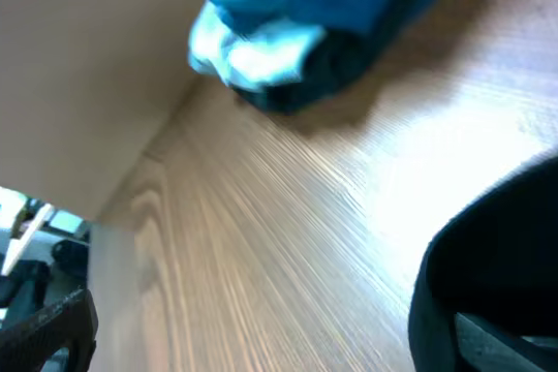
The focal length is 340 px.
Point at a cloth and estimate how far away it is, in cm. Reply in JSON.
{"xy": [256, 61], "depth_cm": 31.0}
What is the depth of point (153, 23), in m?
0.568
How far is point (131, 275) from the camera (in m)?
0.475
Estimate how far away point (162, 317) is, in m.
0.374
